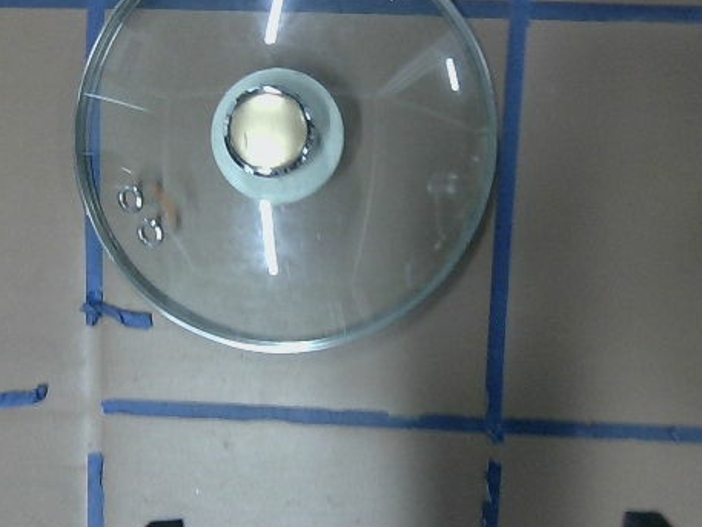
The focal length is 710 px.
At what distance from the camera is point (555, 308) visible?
16.06 inches

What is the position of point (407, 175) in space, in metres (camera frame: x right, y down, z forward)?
(0.032, -0.050, 0.406)

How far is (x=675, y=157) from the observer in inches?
15.66

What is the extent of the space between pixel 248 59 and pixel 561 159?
186mm

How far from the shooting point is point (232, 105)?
1.136ft

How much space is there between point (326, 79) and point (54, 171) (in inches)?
6.61

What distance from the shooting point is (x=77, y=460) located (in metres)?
0.430

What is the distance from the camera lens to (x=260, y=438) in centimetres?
42.3

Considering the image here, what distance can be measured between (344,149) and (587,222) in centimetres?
14.3

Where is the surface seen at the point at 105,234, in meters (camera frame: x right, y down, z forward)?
(-0.142, -0.017, 0.411)

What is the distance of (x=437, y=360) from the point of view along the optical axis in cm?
41.4

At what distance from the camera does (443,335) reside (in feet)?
1.353

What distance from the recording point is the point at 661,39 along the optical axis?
39.3cm

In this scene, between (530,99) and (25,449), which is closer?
(530,99)

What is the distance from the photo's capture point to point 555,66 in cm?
39.7

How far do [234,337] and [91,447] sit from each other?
4.46 inches

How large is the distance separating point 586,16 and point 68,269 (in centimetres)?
32.9

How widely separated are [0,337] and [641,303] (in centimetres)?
37.7

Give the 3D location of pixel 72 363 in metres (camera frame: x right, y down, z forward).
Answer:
(-0.167, 0.060, 0.425)
